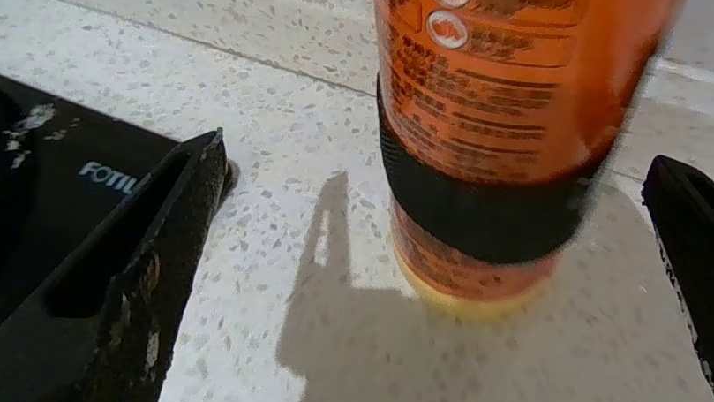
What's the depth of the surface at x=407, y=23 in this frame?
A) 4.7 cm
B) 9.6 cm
B) 9.6 cm
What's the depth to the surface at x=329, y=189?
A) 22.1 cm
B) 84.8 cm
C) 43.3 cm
A) 22.1 cm
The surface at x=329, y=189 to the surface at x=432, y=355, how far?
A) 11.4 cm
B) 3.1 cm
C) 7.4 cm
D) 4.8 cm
C) 7.4 cm
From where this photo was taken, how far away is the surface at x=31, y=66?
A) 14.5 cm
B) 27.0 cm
B) 27.0 cm
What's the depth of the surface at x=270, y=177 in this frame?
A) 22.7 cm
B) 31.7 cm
A) 22.7 cm
